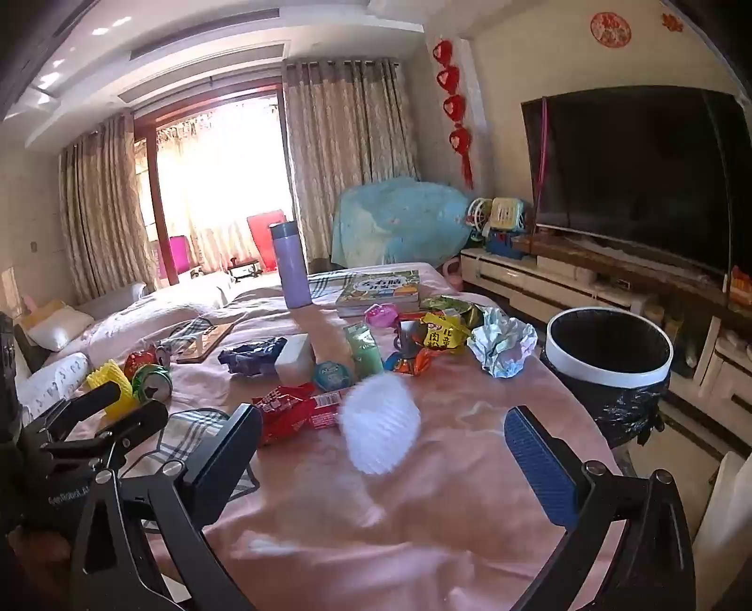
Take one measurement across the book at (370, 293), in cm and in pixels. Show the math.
Physical size ≈ 14.9 cm
Endpoints: (339, 296), (418, 289)
Size in pixels = √((418 − 339)² + (296 − 289)²) = 79 px
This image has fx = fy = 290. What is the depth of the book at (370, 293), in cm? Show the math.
Distance from the camera = focal length × physical size / size in pixels = 290 × 14.9 / 79 = 54.7 cm
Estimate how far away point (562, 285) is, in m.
1.040
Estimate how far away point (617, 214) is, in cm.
83.9
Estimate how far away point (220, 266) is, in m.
2.937
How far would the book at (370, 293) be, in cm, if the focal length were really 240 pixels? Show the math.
Distance from the camera = focal length × physical size / size in pixels = 240 × 14.9 / 79 = 45.3 cm
